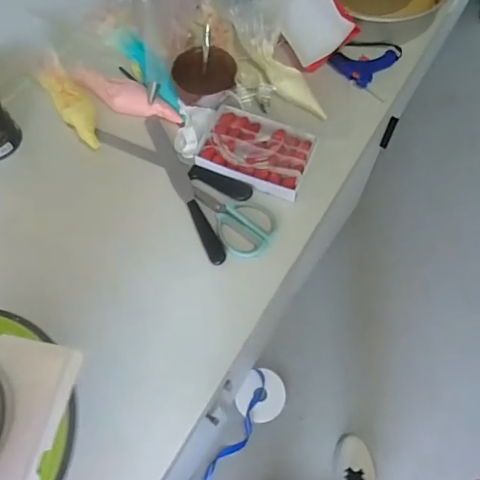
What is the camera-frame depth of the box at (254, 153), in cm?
82.0
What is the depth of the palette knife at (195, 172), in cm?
82.6
